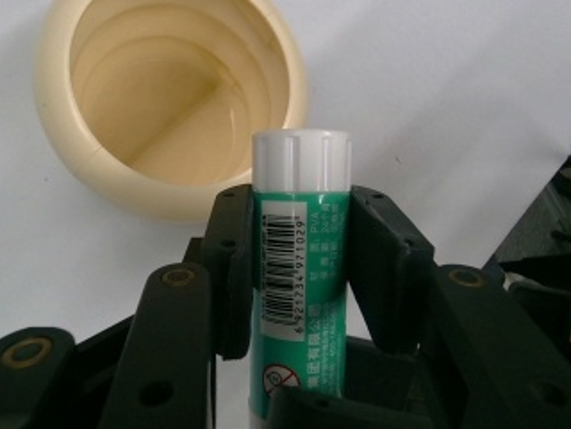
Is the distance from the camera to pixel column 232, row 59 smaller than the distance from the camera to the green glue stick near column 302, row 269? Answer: no
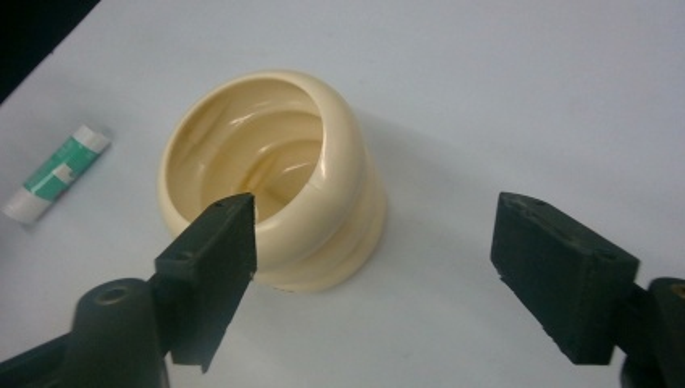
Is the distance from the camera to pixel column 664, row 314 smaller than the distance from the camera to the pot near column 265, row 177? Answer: yes
